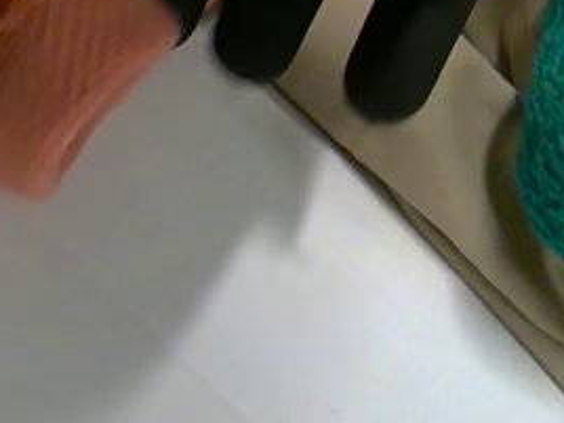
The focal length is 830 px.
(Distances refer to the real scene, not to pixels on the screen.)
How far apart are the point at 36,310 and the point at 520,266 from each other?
0.110 m

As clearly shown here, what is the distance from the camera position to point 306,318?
158 mm

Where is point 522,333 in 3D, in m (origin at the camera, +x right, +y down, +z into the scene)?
(0.051, 0.026, 0.195)

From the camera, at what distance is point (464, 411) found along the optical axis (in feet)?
0.565

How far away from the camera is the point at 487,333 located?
189mm

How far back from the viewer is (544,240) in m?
0.176

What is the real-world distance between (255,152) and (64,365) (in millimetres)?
68

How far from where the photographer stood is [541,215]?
0.568 feet

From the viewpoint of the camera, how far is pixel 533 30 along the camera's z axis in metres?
0.218

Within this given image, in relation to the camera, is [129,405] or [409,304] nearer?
[129,405]

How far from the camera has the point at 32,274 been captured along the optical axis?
0.406 feet

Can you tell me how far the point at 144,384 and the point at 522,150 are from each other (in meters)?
0.092

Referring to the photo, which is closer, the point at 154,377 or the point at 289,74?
the point at 154,377

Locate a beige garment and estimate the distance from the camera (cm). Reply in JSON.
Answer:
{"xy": [510, 245], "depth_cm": 18.8}

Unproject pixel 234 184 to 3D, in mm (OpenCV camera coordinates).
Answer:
(-9, -5, 163)

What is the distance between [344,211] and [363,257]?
0.034 feet

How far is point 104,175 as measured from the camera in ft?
0.470
